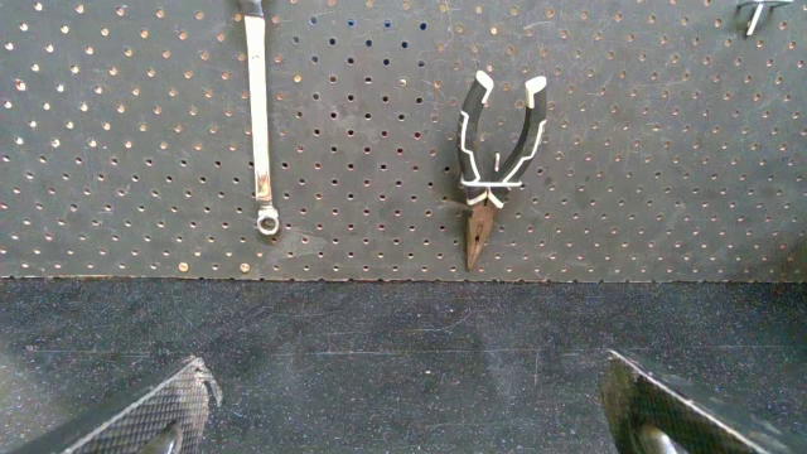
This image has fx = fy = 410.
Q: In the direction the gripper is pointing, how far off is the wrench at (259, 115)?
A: Estimated 222 millimeters.
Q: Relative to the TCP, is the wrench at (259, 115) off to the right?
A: No.
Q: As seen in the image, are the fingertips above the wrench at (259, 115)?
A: No.
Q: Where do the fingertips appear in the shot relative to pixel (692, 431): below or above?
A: The fingertips appear above pixel (692, 431) in the shot.
